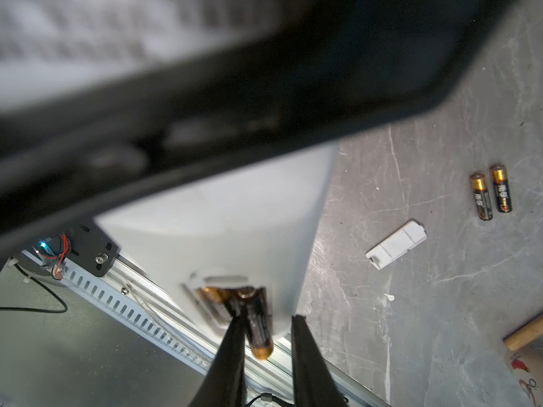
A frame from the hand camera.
Using depth, how far is the point at (110, 260) from the point at (242, 366)? Roughly is fine. Tell me briefly.

Around 28 cm, point to point.

Tell me how far into the scene the point at (374, 297) sits, measured from the camera. Roughly is fine. Tell me briefly.

Close to 27 cm.

Of the two, the point at (242, 366) and the point at (540, 174), which one is farther back? Tell me briefly.

The point at (540, 174), by depth.

Tell me the distance between the point at (240, 360) and the point at (540, 174). Roughly is fine. Tell me briefly.

About 30 cm, straight-line.

camera to the point at (110, 260) distance pls
Roughly is fine. Answer in a sentence.

It's about 29 cm away.

So how far away from us is the point at (240, 360) in this picture? Roughly is fine. Tell me briefly.

8 cm, roughly.

Can you tell if the point at (372, 156) is more than 30 cm away from the camera? (Y/N)

N

